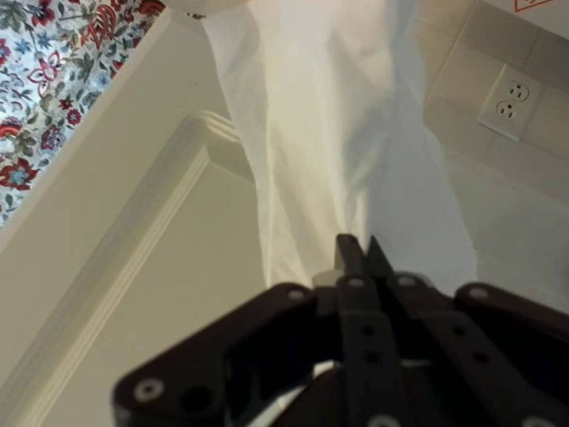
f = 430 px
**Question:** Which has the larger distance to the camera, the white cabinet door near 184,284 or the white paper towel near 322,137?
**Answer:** The white cabinet door is the more distant one.

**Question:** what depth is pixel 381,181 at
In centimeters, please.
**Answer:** Estimated at 16.3 cm.

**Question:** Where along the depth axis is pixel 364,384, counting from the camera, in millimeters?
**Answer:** I'd say 79 mm.

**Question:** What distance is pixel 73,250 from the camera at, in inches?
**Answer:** That's 10.3 in.

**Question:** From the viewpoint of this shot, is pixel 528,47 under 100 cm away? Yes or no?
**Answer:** yes

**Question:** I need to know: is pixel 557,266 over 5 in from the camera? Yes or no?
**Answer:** yes

